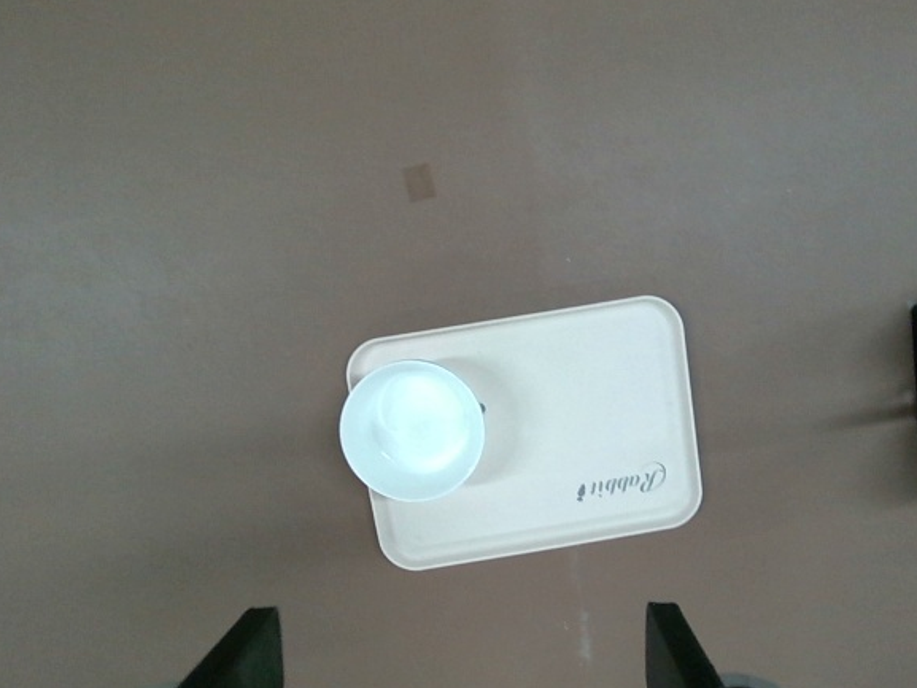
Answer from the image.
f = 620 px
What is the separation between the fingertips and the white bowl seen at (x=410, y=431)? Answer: around 39.4 centimetres
